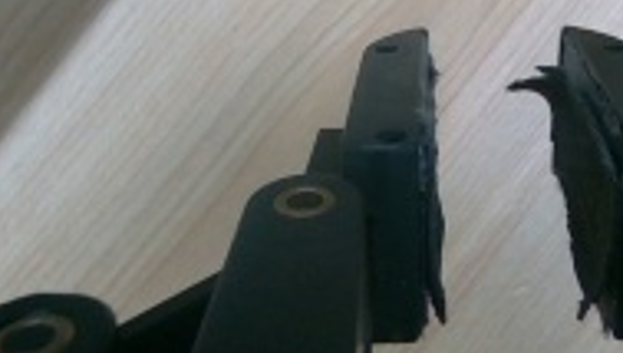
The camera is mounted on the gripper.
From this vantage point, how far off is the surface at (176, 232)?
A. 15.0 cm
B. 55.6 cm
C. 106.9 cm
D. 28.9 cm
A.
Roughly how far is the surface at (176, 232) from the surface at (492, 278) in the actual scene?
A. 11.5 cm
B. 6.5 cm
B.
Please determine how far apart the surface at (453, 28) and the surface at (298, 110) are.
A. 5.5 cm
B. 3.6 cm
B.
The surface at (390, 18) is how far from the camera?
A. 5.2 cm
B. 14.6 cm
C. 24.3 cm
D. 8.7 cm
B.
9 cm: is the surface at (453, 28) farther than that from the camera?
A. No
B. Yes
B.
Give an estimate of the distance between the surface at (140, 202) and the surface at (463, 255).
A. 6.6 cm
B. 11.1 cm
C. 18.8 cm
A.
Can you tell how far the surface at (492, 278) is from the camera?
A. 8.3 cm
B. 27.3 cm
C. 15.0 cm
D. 4.5 cm
C.
